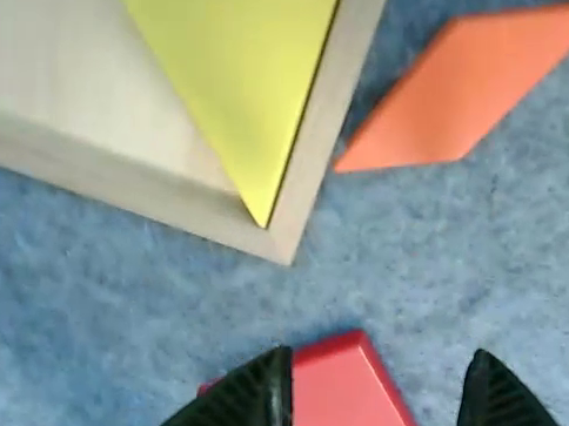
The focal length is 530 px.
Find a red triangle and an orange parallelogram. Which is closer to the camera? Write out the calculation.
Red triangle: pixel (355, 400), depth: about 19.0 cm
Orange parallelogram: pixel (470, 82), depth: about 13.1 cm
Depths: 13.1 < 19.0
Closer to the camera: orange parallelogram
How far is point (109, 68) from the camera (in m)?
0.14
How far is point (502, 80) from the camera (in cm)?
13.0
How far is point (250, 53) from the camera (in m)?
0.13
